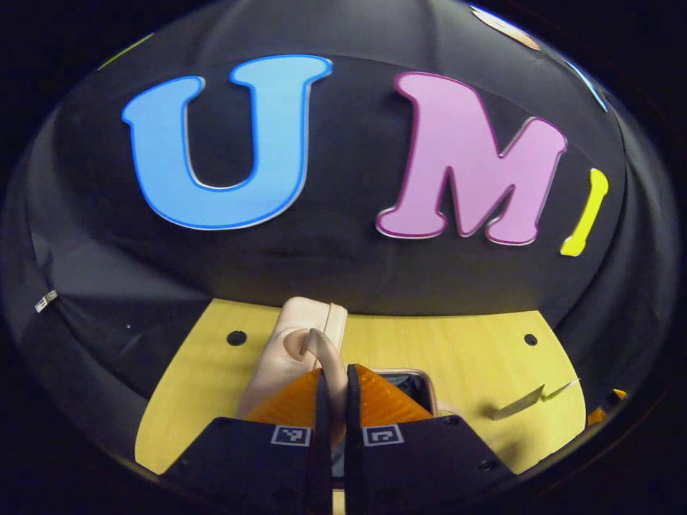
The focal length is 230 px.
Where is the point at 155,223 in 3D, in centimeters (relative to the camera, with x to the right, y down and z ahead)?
(-34.8, -7.5, 31.7)

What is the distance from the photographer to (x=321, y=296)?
0.507 meters

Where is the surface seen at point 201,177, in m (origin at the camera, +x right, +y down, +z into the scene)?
(-0.202, -0.132, 0.265)

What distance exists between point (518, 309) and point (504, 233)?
0.439m

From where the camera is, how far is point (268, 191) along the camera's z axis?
0.290m

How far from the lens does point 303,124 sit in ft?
0.783

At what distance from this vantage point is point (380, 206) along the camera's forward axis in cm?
32.7

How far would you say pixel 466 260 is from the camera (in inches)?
16.06

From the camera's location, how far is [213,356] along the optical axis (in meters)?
0.434

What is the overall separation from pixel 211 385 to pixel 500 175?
2.326ft

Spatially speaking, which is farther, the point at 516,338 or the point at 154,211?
the point at 516,338

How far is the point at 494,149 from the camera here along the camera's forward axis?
0.250m

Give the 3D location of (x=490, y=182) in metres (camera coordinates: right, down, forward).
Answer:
(0.227, -0.133, 0.284)

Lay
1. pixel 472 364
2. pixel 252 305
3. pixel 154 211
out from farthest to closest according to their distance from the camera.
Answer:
pixel 252 305 > pixel 472 364 > pixel 154 211

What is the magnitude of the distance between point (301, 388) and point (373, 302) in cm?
44.1

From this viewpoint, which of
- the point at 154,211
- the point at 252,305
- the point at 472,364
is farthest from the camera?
the point at 252,305

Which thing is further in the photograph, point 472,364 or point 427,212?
point 472,364

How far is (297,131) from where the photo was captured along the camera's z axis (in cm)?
24.2

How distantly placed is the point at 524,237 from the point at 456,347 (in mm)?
367

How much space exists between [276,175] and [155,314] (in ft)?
1.963

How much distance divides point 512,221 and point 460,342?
39.9cm

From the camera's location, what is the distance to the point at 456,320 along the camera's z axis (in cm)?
61.2

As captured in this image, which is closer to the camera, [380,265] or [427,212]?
[427,212]
